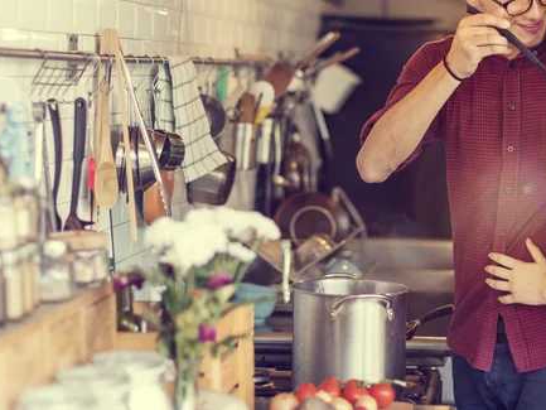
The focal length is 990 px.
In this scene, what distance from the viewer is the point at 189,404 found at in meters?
1.51

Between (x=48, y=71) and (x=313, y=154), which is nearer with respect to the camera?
(x=48, y=71)

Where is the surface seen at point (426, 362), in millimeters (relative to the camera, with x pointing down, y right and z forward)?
(413, 403, 2580)

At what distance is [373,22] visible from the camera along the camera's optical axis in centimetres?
510

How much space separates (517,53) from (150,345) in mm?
1076

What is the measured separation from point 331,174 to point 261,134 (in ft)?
4.24

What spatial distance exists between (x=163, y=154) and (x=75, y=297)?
1.06 m

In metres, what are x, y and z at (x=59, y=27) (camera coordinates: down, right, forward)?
(-0.39, -0.47, 2.19)

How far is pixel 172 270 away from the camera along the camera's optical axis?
1.54 meters

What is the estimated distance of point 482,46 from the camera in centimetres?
194

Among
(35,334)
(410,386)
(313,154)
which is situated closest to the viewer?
(35,334)

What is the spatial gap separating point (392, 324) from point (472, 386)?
0.28 meters

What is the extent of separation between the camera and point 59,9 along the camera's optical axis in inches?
86.3

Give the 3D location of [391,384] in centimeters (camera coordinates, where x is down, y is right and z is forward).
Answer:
(38, 25, 211)

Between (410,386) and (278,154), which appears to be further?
(278,154)

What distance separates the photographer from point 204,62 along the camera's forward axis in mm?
3174

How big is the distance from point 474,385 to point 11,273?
3.97 feet

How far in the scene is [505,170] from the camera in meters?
2.16

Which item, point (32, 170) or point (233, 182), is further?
point (233, 182)

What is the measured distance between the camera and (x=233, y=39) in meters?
3.77

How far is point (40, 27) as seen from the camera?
82.9 inches

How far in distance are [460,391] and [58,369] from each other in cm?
109

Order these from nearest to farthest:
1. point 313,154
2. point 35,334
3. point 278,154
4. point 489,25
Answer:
point 35,334 < point 489,25 < point 278,154 < point 313,154
